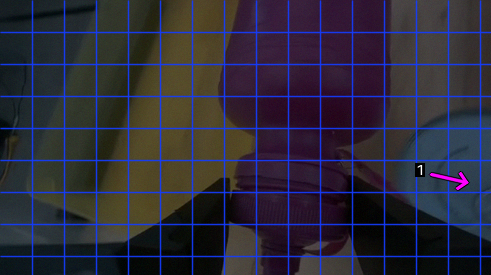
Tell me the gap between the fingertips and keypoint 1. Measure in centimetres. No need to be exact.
10 centimetres
